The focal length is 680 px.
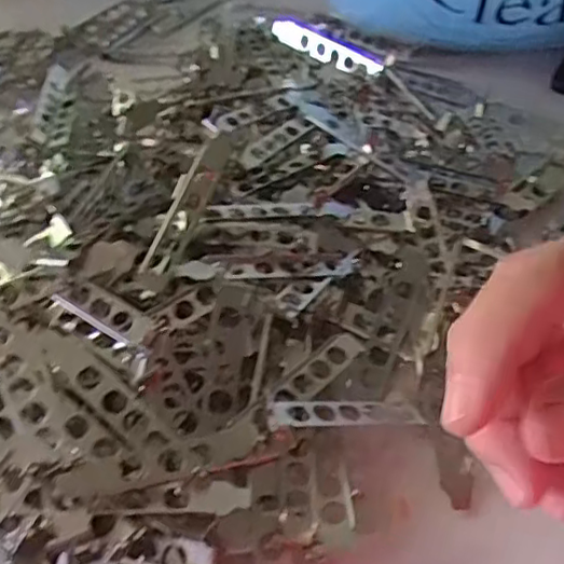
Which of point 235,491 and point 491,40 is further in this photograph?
point 491,40

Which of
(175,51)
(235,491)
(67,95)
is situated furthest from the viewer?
(175,51)

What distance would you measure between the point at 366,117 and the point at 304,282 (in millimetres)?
215

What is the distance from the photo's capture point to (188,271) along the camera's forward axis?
0.400 metres

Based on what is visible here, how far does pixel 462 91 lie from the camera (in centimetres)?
62.9

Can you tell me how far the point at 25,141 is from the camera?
21.61 inches

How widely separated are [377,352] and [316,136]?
0.658 feet

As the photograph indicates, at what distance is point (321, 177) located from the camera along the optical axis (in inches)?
20.33

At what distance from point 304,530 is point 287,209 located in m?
0.206

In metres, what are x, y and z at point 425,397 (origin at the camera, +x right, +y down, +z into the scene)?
(0.084, 0.067, 0.396)

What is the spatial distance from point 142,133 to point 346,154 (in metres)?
0.164

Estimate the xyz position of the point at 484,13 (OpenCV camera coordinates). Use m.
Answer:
(0.177, -0.235, 0.596)

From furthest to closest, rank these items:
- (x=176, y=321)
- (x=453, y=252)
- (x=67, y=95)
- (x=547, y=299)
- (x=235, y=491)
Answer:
(x=67, y=95) > (x=453, y=252) > (x=176, y=321) > (x=235, y=491) > (x=547, y=299)

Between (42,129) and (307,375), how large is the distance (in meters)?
0.332

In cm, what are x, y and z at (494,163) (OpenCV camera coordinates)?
(16.6, -9.3, 53.3)

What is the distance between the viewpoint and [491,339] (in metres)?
0.183

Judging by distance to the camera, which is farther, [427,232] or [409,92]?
[409,92]

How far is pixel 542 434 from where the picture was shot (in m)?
0.190

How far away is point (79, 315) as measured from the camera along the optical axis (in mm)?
372

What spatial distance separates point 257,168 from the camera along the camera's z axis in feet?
1.623

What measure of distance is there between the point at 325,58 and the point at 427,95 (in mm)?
111

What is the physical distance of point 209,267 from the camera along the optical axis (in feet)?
1.295

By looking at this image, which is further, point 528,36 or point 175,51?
point 175,51
